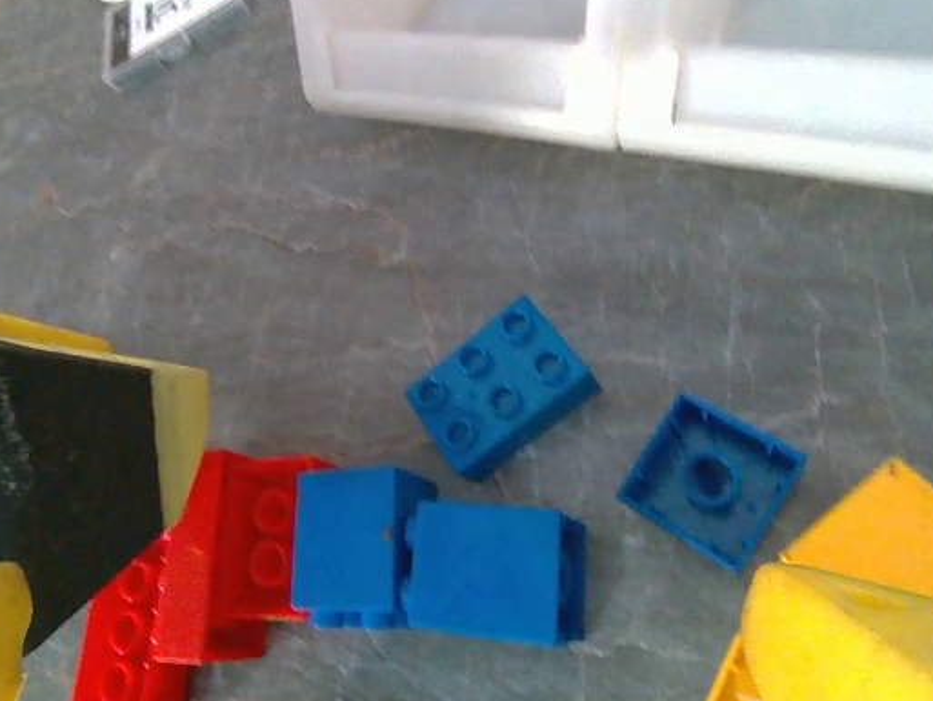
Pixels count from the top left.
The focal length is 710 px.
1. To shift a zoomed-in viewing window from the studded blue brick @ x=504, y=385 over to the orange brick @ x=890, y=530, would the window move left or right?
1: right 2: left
1: right
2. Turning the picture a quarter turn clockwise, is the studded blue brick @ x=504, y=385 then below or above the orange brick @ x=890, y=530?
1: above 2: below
1: above
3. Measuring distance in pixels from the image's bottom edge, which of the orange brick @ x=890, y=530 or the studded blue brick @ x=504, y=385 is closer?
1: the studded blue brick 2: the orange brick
2: the orange brick
